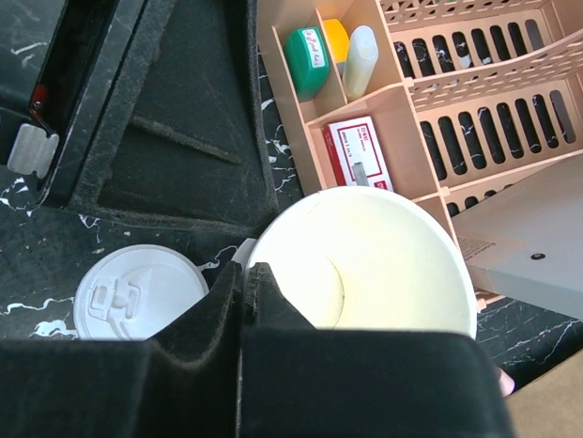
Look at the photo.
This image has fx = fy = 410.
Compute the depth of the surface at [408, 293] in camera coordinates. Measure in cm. 18.4 cm
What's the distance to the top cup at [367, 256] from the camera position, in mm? 194 mm
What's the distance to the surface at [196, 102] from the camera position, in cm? 10.9 cm
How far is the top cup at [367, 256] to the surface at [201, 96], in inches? 4.6 in
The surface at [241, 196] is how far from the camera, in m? 0.133 m
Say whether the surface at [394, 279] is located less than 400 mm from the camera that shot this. yes
